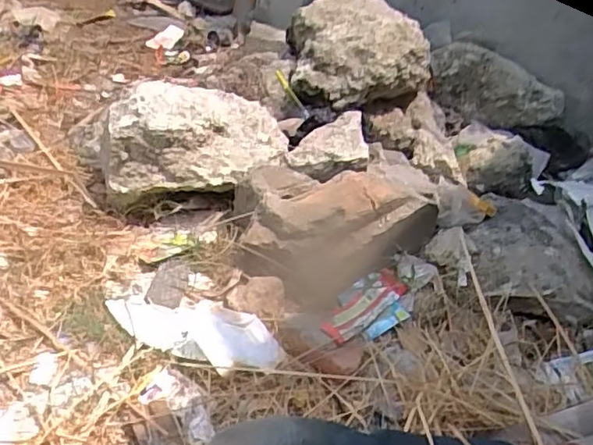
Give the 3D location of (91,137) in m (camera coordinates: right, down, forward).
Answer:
(-0.419, -0.173, 1.226)

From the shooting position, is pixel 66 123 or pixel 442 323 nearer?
pixel 442 323

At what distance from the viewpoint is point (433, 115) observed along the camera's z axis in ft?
4.90

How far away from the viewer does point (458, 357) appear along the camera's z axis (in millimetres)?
971

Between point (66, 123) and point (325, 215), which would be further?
point (66, 123)

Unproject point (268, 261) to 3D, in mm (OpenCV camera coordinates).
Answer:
(-48, 66, 1012)

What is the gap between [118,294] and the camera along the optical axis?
3.277 feet

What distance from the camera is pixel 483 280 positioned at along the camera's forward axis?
107.9cm

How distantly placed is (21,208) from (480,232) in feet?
2.91

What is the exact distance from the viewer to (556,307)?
1.06 metres

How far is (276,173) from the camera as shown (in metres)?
1.12

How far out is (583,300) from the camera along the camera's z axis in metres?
1.07

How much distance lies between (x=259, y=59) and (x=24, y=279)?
0.79m

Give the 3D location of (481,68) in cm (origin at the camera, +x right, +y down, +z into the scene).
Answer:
(47.2, -39.2, 152.6)

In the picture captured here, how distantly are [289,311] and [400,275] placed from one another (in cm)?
21.4

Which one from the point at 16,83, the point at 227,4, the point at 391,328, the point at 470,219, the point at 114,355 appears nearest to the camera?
the point at 114,355

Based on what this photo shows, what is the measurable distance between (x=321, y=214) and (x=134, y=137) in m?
0.35

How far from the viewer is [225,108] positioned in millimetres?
1210

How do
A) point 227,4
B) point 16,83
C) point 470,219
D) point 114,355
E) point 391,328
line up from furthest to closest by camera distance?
1. point 227,4
2. point 16,83
3. point 470,219
4. point 391,328
5. point 114,355

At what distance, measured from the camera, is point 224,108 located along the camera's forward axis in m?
1.20

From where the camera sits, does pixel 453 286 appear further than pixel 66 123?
No

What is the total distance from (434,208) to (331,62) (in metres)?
0.47

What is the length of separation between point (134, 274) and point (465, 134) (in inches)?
34.80
